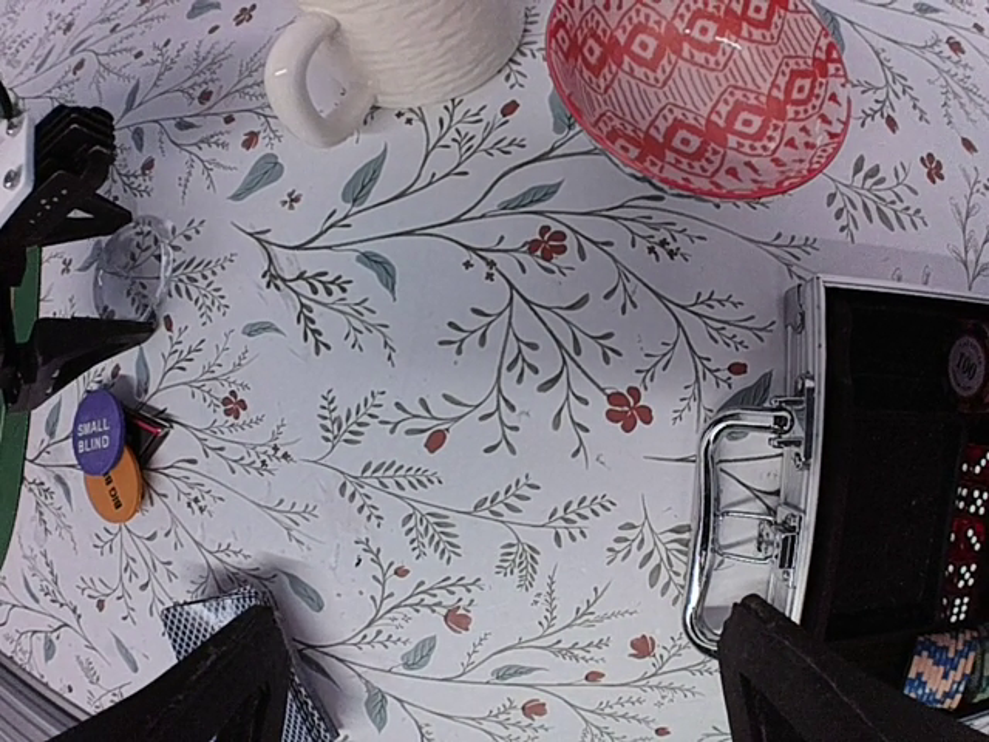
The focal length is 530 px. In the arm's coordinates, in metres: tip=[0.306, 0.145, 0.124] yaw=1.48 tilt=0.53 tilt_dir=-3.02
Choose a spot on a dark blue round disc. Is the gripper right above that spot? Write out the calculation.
Dark blue round disc: pixel (98, 428)
Spot straight below the gripper: (538, 518)
Offset right in the image ≈ -0.227 m
Offset up in the image ≈ 0.035 m
Image right, in the arm's axes = (cos(yaw), sin(yaw)) = (cos(1.48), sin(1.48)) = (0.091, 0.996)
Image up, in the arm's axes = (-sin(yaw), cos(yaw)) = (-0.996, 0.091)
Move = offset right × image right + offset up × image up = -0.227 × (0.091, 0.996) + 0.035 × (-0.996, 0.091) = (-0.056, -0.223) m
New position = tip + move = (0.306, 0.145) + (-0.056, -0.223) = (0.250, -0.078) m
Distance to move = √((-0.056)² + (-0.223)²) = 0.230 m
Lined up (within 0.02 m)? 0.230 ≥ 0.02, so no
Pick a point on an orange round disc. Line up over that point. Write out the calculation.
Orange round disc: pixel (115, 493)
Spot straight below the gripper: (538, 518)
Offset right in the image ≈ -0.219 m
Offset up in the image ≈ 0.000 m
Image right, in the arm's axes = (cos(yaw), sin(yaw)) = (cos(1.48), sin(1.48)) = (0.091, 0.996)
Image up, in the arm's axes = (-sin(yaw), cos(yaw)) = (-0.996, 0.091)
Move = offset right × image right + offset up × image up = -0.219 × (0.091, 0.996) + 0.000 × (-0.996, 0.091) = (-0.020, -0.218) m
New position = tip + move = (0.306, 0.145) + (-0.020, -0.218) = (0.286, -0.073) m
Distance to move = √((-0.020)² + (-0.218)²) = 0.219 m
Lined up already (within 0.02 m)? 0.219 ≥ 0.02, so no
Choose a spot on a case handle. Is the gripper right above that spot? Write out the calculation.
Case handle: pixel (774, 421)
Spot straight below the gripper: (538, 518)
Offset right in the image ≈ 0.090 m
Offset up in the image ≈ 0.036 m
Image right, in the arm's axes = (cos(yaw), sin(yaw)) = (cos(1.48), sin(1.48)) = (0.091, 0.996)
Image up, in the arm's axes = (-sin(yaw), cos(yaw)) = (-0.996, 0.091)
Move = offset right × image right + offset up × image up = 0.090 × (0.091, 0.996) + 0.036 × (-0.996, 0.091) = (-0.028, 0.093) m
New position = tip + move = (0.306, 0.145) + (-0.028, 0.093) = (0.278, 0.238) m
Distance to move = √((-0.028)² + 0.093²) = 0.097 m
Lined up (within 0.02 m)? 0.097 ≥ 0.02, so no
